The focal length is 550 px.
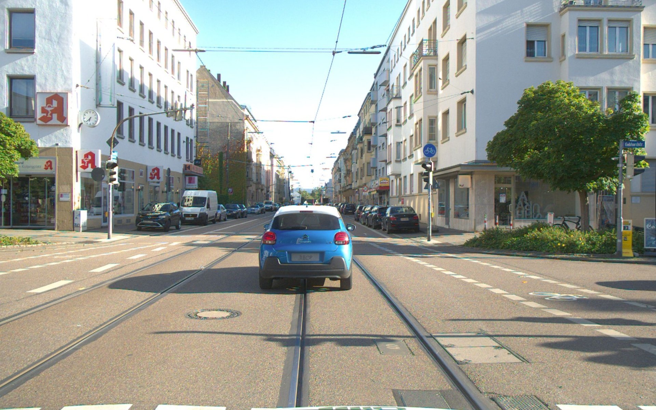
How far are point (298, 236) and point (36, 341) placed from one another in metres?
4.21

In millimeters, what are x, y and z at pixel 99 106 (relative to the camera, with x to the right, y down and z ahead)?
(-12766, -4983, 30130)

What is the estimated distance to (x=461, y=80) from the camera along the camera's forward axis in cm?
3060

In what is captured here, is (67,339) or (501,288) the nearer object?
(67,339)

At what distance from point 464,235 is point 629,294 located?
16115 mm

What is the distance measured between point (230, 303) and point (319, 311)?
60.1 inches

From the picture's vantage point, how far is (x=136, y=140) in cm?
3663

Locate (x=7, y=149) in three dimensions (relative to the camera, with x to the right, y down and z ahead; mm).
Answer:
(-11691, -1774, 19797)

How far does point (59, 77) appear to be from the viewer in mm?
27148

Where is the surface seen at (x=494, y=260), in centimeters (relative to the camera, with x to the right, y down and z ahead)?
(480, 166, 1643)

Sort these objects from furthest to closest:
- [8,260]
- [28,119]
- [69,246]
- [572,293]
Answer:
1. [28,119]
2. [69,246]
3. [8,260]
4. [572,293]

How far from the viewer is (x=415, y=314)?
784cm

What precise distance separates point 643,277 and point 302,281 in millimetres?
8205

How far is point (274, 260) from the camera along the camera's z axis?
924cm

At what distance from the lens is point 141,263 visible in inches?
570

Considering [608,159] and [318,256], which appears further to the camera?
[608,159]

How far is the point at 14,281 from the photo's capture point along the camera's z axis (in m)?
11.2

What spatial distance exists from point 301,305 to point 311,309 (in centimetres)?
37

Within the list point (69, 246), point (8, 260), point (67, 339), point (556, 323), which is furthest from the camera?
point (69, 246)

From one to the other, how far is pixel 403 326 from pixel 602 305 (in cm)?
375

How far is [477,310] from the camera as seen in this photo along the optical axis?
8222 millimetres

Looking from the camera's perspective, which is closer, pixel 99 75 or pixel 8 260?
pixel 8 260

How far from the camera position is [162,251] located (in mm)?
18032
